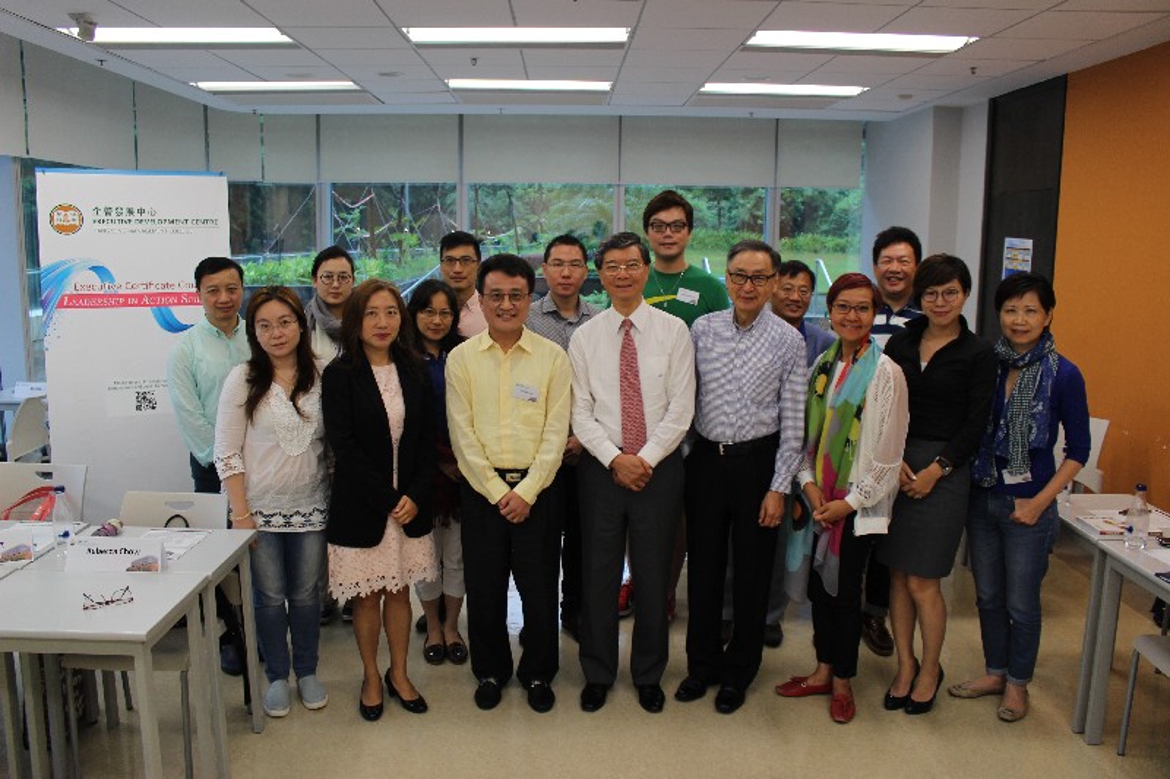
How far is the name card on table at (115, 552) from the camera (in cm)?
271.9
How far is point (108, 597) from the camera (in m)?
2.492
